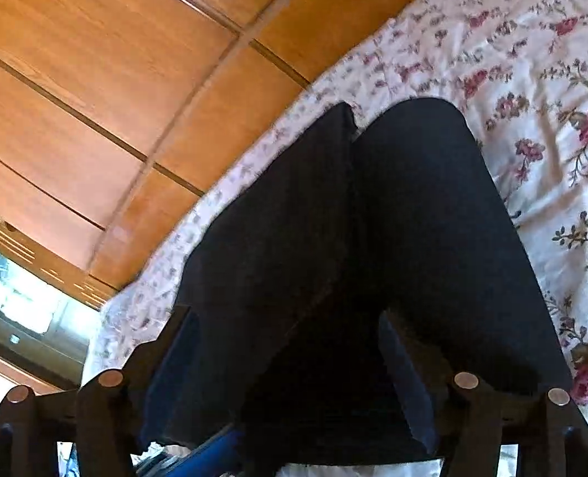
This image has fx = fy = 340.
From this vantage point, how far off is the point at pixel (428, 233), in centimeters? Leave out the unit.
14.2
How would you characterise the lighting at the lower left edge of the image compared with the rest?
The lower left edge is noticeably brighter than most of the image.
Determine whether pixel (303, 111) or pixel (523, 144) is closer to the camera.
pixel (523, 144)
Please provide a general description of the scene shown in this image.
Dark folded fabric lies on a light surface covered in a floral-patterned cloth. Orange-brown panels, which appear to be wood or tile, run diagonally across the upper left. Parts of a dark gripper are visible along the bottom edge.
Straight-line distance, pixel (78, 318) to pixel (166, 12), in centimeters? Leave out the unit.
394.4
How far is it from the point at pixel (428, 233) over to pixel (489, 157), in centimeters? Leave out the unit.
8.9
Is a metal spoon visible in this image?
No, there is no metal spoon in view.
